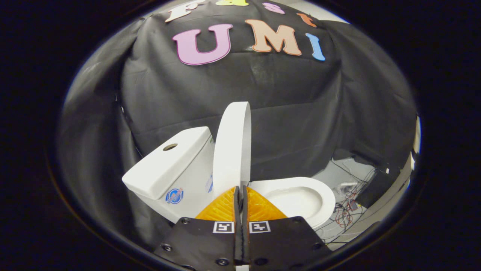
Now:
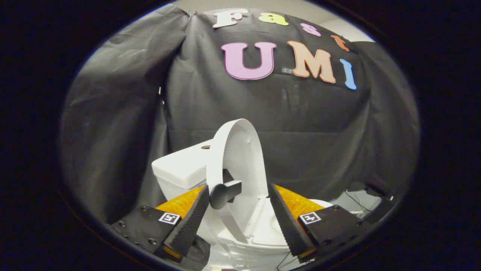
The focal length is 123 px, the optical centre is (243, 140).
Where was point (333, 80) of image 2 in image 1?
[299, 53]
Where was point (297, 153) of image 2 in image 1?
[271, 130]
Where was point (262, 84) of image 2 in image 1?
[221, 65]
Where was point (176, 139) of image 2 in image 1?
[143, 143]
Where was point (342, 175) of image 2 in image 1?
[324, 145]
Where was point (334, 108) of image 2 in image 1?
[303, 79]
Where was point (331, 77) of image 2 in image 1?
[296, 50]
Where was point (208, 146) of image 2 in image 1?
[174, 145]
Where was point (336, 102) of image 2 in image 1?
[304, 74]
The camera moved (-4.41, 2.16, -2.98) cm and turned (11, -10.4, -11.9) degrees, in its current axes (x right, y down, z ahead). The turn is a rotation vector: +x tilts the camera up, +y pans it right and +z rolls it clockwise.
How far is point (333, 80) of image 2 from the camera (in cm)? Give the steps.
Match in image 1: (299, 53)
Lens distortion: too large to triangulate
Depth by eye ≈ 54.8 cm
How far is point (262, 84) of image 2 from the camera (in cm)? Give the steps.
Match in image 1: (221, 65)
Lens distortion: too large to triangulate
Depth by eye ≈ 58.2 cm
